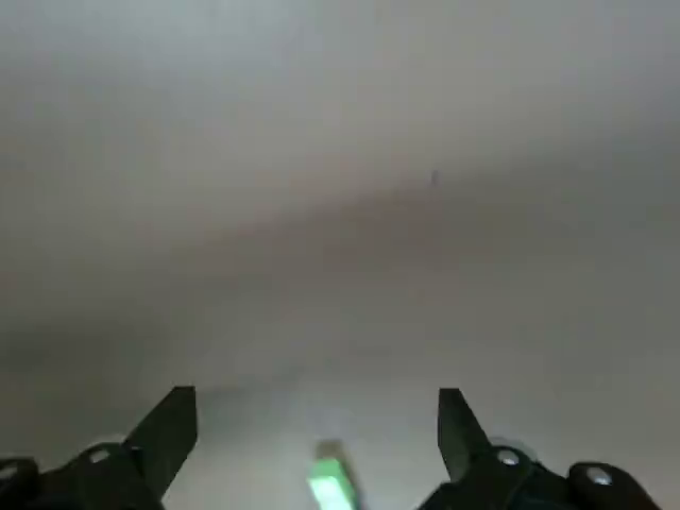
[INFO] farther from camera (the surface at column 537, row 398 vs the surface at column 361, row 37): surface at column 537, row 398
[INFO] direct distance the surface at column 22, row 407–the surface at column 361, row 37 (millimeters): 356
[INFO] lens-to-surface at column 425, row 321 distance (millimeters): 278
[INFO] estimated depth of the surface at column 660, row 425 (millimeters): 292
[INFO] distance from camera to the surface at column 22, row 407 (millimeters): 311
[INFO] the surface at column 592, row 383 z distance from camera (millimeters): 286
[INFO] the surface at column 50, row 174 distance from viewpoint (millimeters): 258
